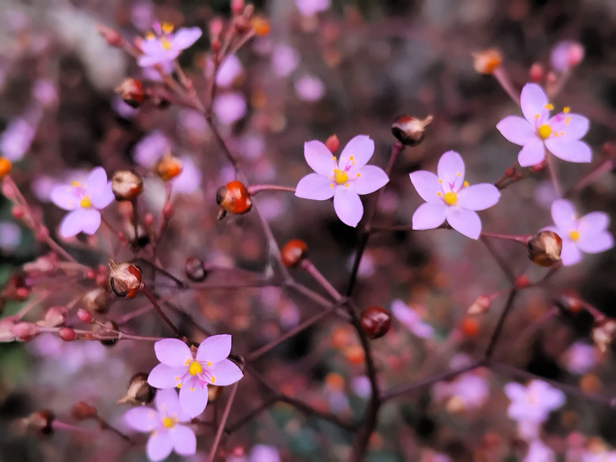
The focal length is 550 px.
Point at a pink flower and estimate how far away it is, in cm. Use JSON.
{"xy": [545, 130], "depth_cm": 7.2}
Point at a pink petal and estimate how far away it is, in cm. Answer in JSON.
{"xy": [569, 149], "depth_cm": 7.3}
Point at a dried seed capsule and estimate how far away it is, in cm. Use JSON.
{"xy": [410, 129], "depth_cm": 6.4}
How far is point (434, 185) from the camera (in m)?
0.07
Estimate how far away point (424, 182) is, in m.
0.07
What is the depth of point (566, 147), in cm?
7.3
